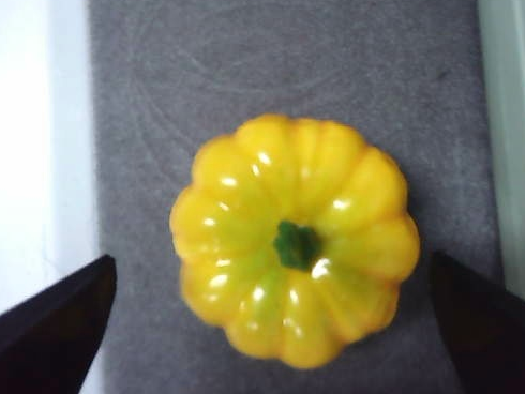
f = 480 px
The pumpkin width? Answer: ~0.072 m
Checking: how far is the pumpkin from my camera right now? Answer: ~0.137 m
